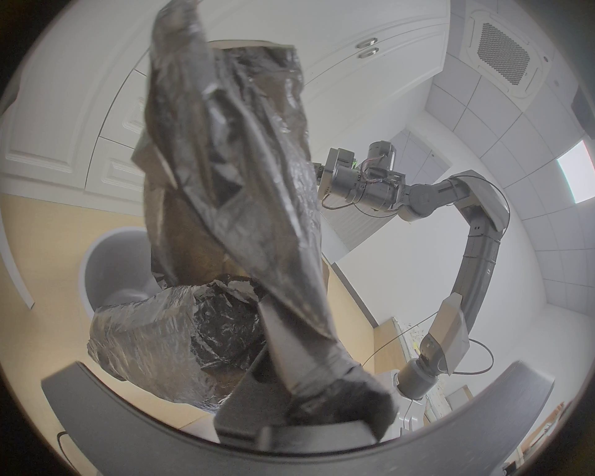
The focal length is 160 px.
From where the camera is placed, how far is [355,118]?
66.2 cm

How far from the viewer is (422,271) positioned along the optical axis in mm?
1726

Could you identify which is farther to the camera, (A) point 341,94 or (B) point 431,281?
(B) point 431,281

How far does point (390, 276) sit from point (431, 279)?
0.551 metres

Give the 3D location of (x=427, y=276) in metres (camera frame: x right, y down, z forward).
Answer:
(1.671, 0.485, 1.682)

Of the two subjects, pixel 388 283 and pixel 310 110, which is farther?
pixel 388 283

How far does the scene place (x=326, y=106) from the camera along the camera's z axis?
1.737 feet

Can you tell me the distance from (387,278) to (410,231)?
27.06 inches

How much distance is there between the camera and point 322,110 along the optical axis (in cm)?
54.2

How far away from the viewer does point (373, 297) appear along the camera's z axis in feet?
6.655

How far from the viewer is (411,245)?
181.5 cm

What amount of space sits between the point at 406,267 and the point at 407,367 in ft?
6.523

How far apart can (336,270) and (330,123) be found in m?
1.976

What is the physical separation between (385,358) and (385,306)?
0.807m

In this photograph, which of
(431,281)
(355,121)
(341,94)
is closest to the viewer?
(341,94)

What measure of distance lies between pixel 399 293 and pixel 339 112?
7.099 ft

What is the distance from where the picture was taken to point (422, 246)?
1737 mm

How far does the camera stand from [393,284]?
190.7 cm

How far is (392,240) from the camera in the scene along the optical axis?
191.3 centimetres

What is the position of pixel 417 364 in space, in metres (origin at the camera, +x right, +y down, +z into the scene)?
(0.257, 0.268, 0.235)

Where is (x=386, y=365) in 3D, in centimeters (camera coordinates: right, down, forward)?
(84.5, 119.3, 114.3)

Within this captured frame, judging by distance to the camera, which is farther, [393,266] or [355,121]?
[393,266]

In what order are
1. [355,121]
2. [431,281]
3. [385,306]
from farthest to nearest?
[385,306] → [431,281] → [355,121]
